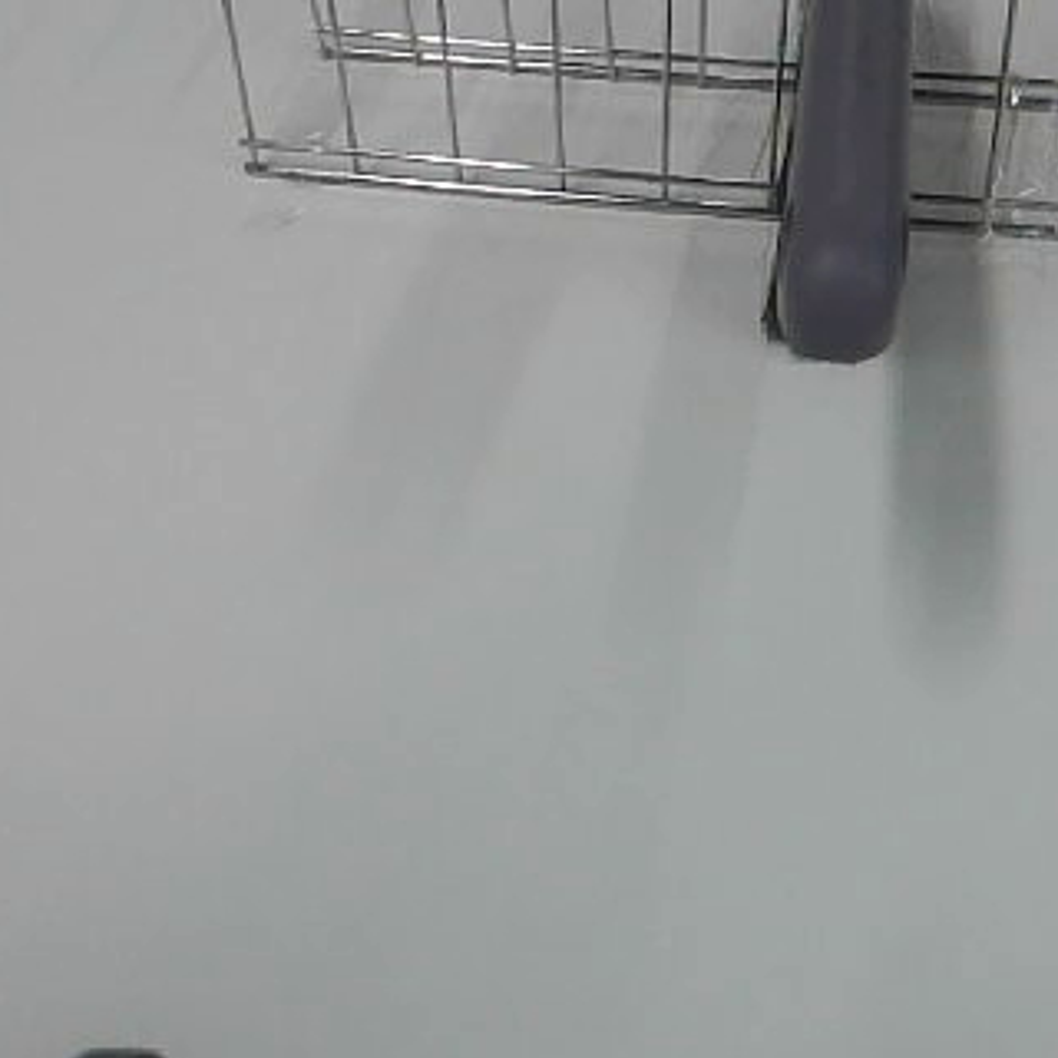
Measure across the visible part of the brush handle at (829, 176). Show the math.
Physical size: about 2.9 cm
Edges: (783, 171), (908, 187)
Size in the image = sqrt((908 - 783)^2 + (187 - 171)^2) = 126 px
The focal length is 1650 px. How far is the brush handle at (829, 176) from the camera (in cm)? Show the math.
Depth = focal length * physical size / size in the image = 1650 * 2.9 / 126 = 38.0 cm
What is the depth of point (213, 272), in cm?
55.2
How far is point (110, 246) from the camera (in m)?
0.56
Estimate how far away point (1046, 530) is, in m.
0.48
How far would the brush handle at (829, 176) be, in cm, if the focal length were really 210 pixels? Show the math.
Depth = focal length * physical size / size in the image = 210 * 2.9 / 126 = 4.8 cm
